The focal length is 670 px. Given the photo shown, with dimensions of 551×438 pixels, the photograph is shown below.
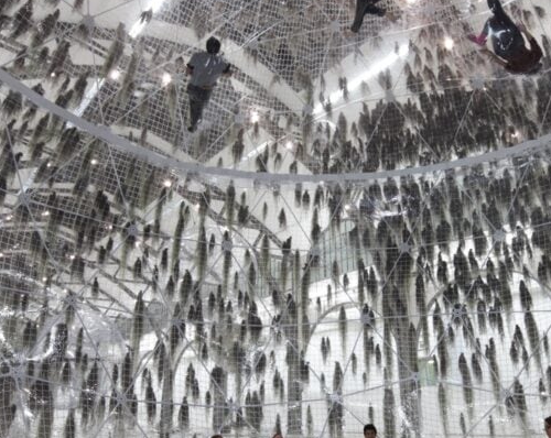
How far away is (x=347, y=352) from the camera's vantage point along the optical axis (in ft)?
46.5

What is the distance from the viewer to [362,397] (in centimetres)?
1386

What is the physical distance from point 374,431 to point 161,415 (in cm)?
410

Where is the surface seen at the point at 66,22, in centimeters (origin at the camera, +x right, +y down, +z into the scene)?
(-353, -333, 1150)

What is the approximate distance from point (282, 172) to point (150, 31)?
13.5ft

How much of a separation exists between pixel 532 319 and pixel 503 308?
64 cm

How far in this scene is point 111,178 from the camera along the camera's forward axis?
12906 millimetres

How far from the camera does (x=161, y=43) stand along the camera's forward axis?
13.0 meters

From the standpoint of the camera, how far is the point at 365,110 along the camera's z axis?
575 inches

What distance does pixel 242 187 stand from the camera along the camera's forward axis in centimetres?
1462

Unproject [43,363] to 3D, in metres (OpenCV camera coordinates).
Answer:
(-3.68, 2.30, 10.87)

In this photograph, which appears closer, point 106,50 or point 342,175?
point 106,50

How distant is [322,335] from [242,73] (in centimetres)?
581

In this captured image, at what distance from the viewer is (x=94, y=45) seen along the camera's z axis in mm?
12077

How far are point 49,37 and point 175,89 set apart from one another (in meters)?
2.84

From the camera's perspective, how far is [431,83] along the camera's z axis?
13992 mm

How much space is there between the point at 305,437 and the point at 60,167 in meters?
7.12

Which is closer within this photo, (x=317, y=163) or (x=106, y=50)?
(x=106, y=50)

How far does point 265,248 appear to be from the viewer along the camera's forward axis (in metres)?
14.7

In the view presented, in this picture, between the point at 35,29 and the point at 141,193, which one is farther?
the point at 141,193

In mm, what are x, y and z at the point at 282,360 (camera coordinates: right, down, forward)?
(157, 2964, 14029)
